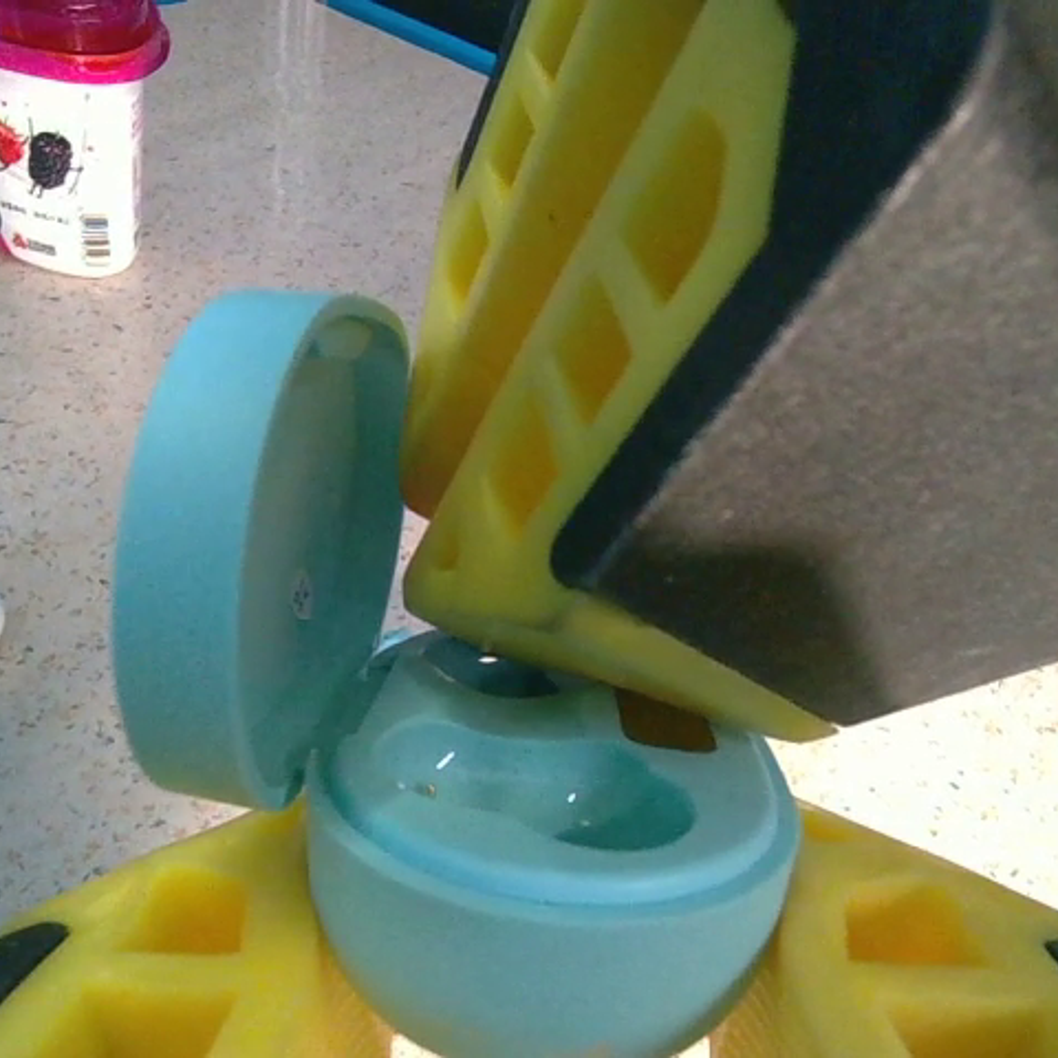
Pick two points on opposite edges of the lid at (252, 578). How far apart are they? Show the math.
Actual size: about 3.5 cm
Edges: (218, 799), (296, 293)
Apparent size = sqrt((296 - 218)^2 + (799 - 293)^2) = 512 px
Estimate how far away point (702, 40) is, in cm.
5.0
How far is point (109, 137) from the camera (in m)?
0.33
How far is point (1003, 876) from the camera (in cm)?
27.8
